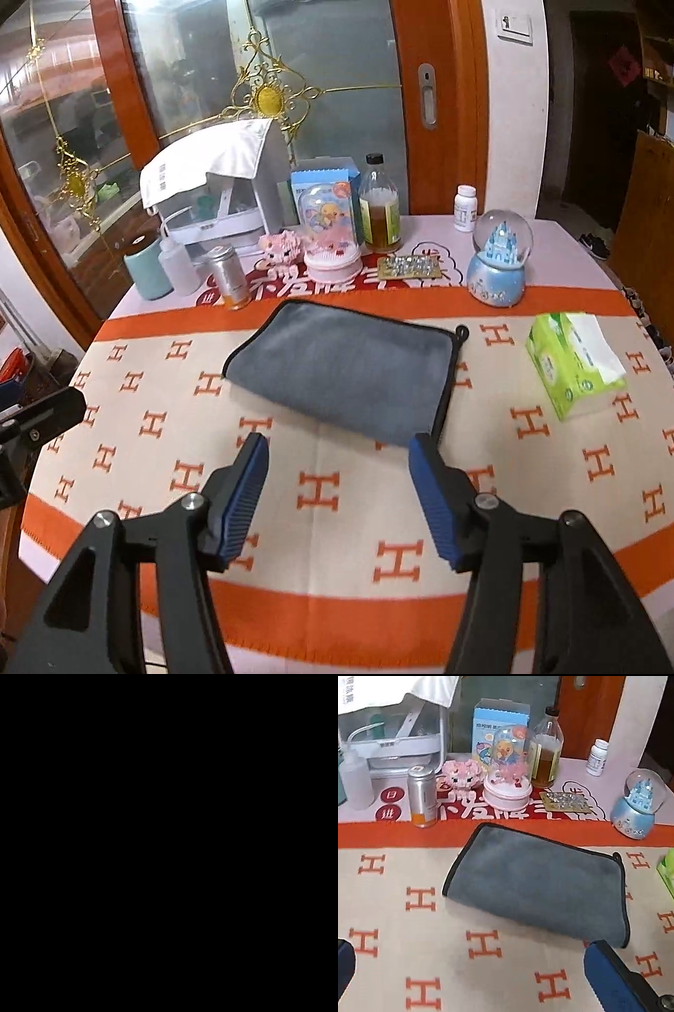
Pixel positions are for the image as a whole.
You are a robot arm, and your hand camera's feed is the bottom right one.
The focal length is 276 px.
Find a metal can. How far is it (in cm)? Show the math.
Location: (422, 797)
Opposite edges: (407, 797), (436, 795)
Size in pixels = sqrt((436 - 407)^2 + (797 - 795)^2) = 29 px
Physical size: about 5.2 cm
Distance from the camera = focal length * physical size / size in pixels = 276 * 5.2 / 29 = 49.5 cm
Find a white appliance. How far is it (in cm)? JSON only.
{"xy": [392, 713], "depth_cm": 52.3}
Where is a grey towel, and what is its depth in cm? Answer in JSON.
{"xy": [539, 882], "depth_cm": 43.9}
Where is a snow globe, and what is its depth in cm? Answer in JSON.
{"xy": [638, 808], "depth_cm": 49.0}
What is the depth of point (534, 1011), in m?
0.318
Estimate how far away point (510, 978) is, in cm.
34.8
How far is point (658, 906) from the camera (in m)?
0.423
